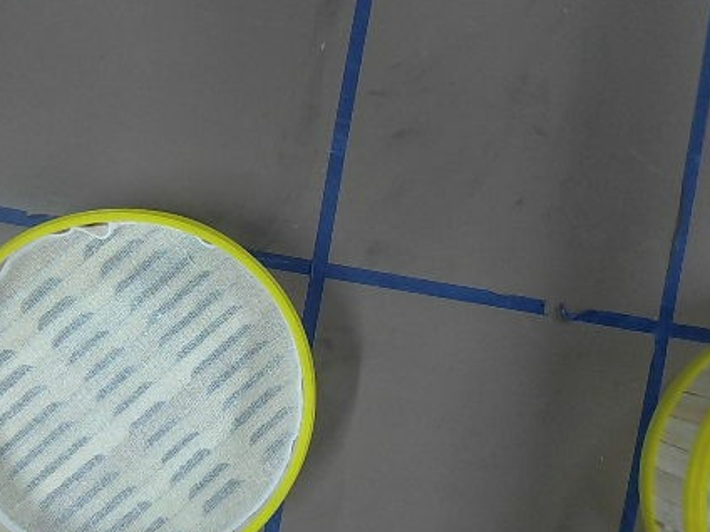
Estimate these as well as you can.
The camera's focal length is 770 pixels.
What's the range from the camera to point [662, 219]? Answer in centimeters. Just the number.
53.6
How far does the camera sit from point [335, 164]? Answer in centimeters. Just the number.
50.4
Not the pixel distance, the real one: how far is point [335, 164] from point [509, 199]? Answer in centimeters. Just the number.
11.8
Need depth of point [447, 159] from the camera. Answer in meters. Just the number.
0.514
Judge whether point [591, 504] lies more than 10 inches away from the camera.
Yes.
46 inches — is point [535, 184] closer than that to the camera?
Yes.
